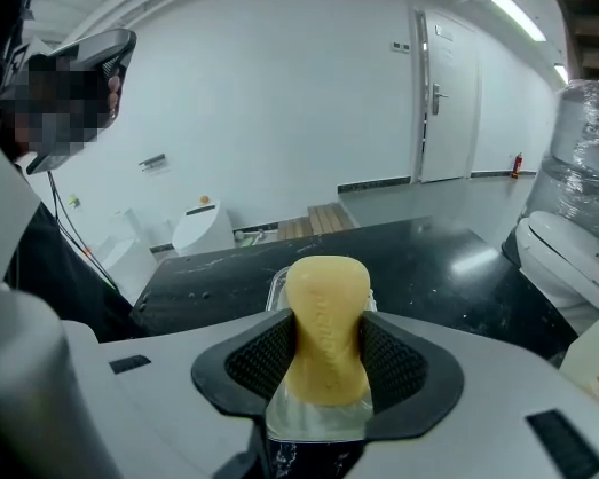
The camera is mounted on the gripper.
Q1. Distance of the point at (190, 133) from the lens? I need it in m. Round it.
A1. 1.34

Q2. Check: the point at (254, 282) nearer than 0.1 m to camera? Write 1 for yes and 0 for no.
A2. 0

